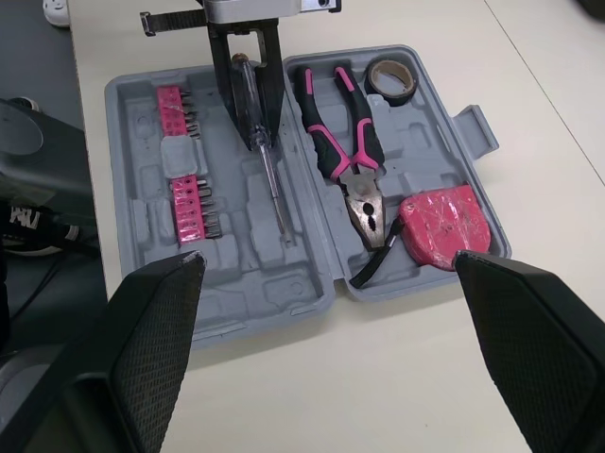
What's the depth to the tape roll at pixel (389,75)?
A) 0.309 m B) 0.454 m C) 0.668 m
A) 0.309 m
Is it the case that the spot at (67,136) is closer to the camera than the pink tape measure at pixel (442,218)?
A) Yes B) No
B) No
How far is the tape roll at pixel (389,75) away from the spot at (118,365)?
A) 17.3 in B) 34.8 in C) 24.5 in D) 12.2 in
D) 12.2 in
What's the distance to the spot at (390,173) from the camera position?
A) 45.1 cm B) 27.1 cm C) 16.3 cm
B) 27.1 cm
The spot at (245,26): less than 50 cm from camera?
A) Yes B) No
A) Yes
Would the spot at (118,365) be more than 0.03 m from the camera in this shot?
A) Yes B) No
A) Yes
